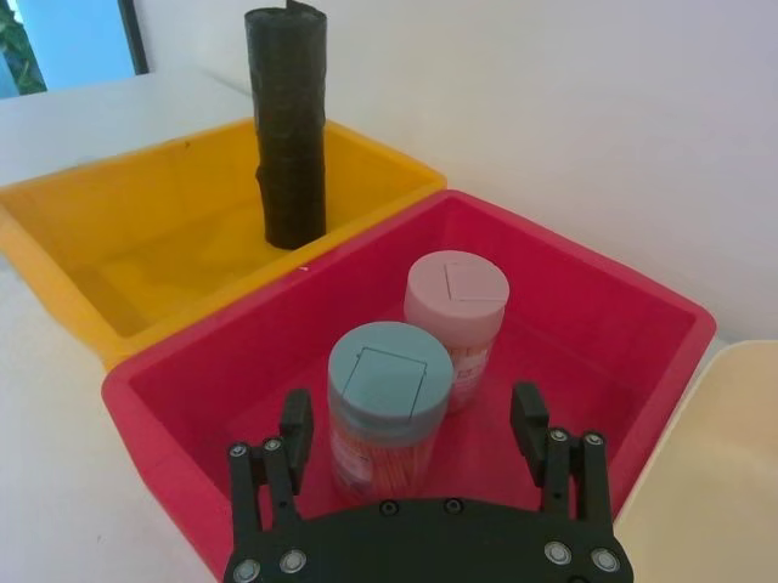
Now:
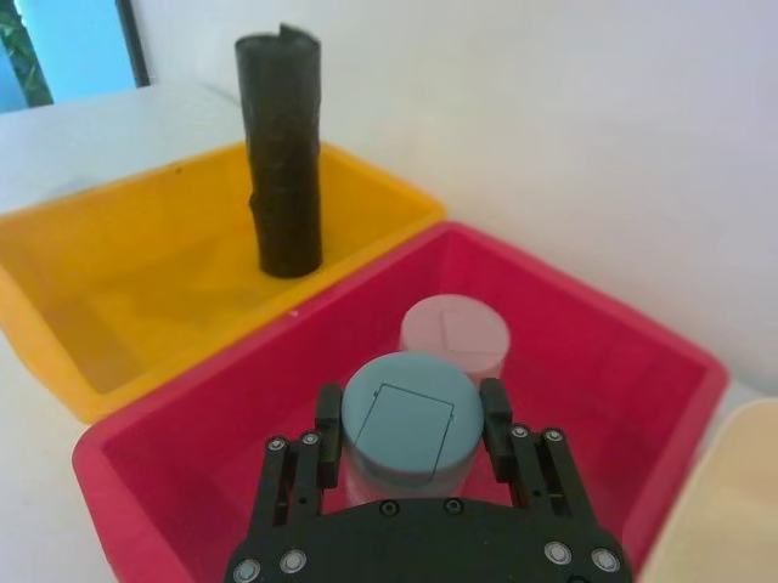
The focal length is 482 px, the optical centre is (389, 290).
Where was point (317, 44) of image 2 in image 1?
[323, 17]
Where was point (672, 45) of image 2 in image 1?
[661, 17]
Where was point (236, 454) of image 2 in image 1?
[249, 406]
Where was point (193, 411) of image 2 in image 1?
[211, 356]
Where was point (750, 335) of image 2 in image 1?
[737, 297]
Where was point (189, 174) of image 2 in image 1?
[196, 148]
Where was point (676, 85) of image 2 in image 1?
[665, 56]
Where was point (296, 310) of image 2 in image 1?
[304, 266]
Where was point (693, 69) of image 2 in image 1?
[681, 40]
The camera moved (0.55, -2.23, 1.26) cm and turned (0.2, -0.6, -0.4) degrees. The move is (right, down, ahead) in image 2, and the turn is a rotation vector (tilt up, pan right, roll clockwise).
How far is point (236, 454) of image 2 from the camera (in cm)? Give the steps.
Match in image 1: (249, 406)
Lens distortion: small
With the camera's turn undone = (249, 406) rotated by (-0.2, 0.6, 0.4) degrees = (254, 406)
Parallax in y = 406 − 454 = -48 px
Pixels from centre = 406 − 290 = 116 px
Depth = (focal length × move down − pixels from centre × move ahead) / parallax = (482 × (-2.23) − 116 × 1.26) / (-48) = (-1074.86 − 146.16) / (-48) = -1221.02 / (-48) = 25.4 cm
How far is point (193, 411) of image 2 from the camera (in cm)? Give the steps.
Match in image 1: (211, 356)
Lens distortion: small
With the camera's turn undone = (211, 356) rotated by (-0.2, 0.6, 0.4) degrees = (216, 356)
Parallax in y = 356 − 411 = -55 px
Pixels from centre = 356 − 290 = 66 px
Depth = (focal length × move down − pixels from centre × move ahead) / parallax = (482 × (-2.23) − 66 × 1.26) / (-55) = (-1074.86 − 83.16) / (-55) = -1158.02 / (-55) = 21.1 cm
